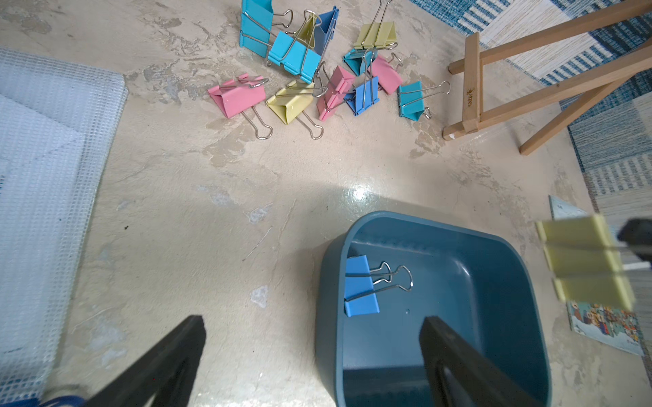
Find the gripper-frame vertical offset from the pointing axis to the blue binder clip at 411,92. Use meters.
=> up: 0.065m
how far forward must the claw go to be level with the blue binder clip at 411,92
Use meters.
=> 0.310m
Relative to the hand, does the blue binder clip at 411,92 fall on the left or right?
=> right
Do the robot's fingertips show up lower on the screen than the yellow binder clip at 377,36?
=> yes
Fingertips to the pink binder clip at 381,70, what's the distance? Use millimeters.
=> 332mm
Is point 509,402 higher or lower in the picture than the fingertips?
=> lower
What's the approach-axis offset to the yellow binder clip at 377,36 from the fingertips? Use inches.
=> 12.2in
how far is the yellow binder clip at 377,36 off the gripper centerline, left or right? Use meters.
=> right: 0.085m
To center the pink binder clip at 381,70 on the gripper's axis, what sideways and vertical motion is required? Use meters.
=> right: 0.094m, up: 0.093m
